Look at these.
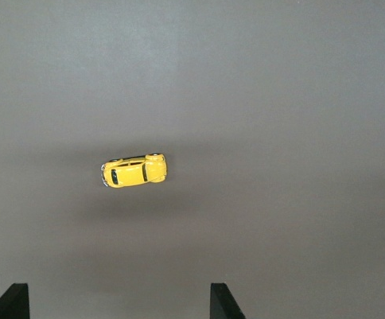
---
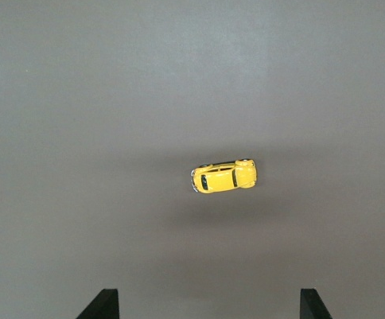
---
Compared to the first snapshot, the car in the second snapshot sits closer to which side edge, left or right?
right
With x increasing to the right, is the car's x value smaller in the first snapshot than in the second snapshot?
yes
